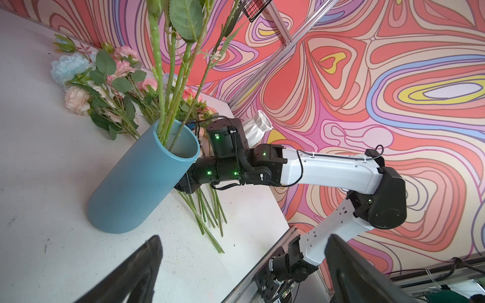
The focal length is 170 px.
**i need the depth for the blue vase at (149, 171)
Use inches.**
approx. 8.6 inches

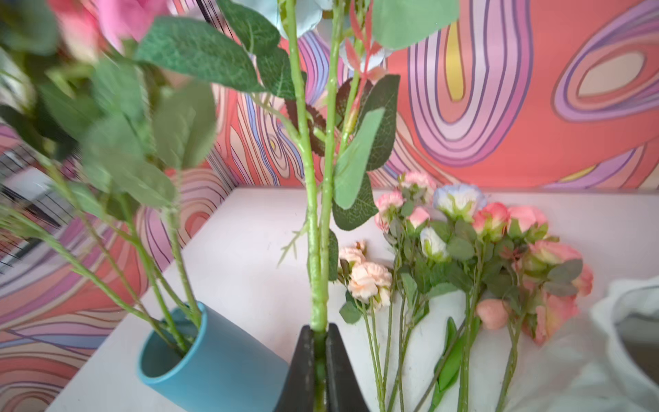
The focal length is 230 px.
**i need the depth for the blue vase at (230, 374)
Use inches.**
approx. 9.3 inches

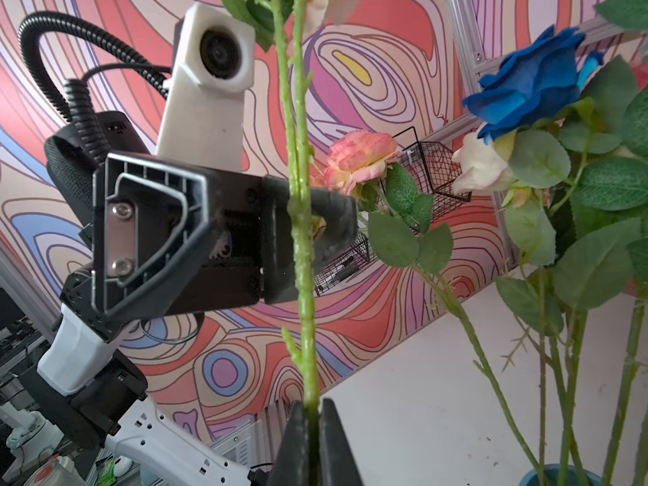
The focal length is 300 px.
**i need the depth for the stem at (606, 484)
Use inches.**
approx. 8.2 inches

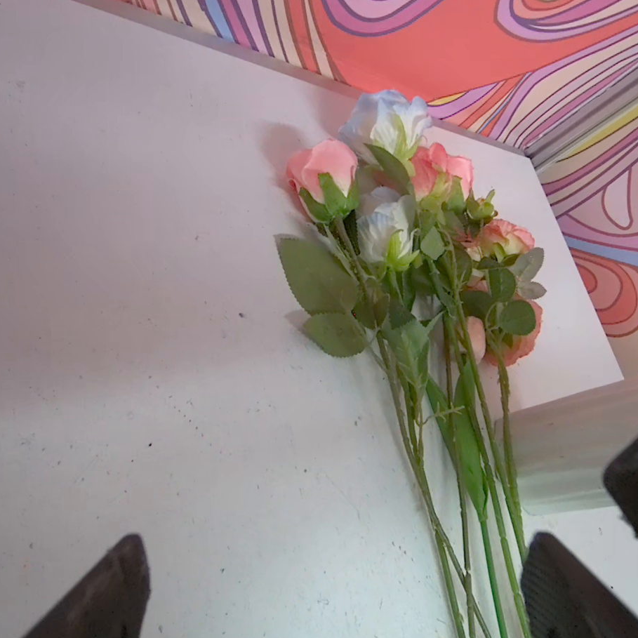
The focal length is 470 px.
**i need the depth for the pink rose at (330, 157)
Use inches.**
approx. 14.2 inches

